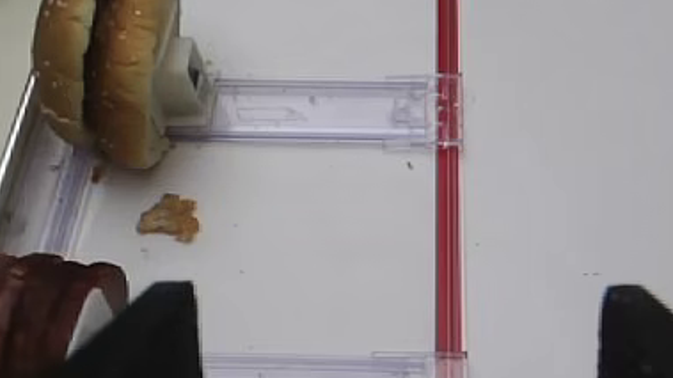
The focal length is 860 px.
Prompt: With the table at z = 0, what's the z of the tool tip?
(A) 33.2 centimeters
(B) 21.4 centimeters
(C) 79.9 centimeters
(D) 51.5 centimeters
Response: B

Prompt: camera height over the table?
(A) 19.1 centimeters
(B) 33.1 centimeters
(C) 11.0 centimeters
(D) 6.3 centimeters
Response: B

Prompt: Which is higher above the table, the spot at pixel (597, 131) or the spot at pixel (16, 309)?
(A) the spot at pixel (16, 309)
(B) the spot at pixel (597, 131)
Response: A

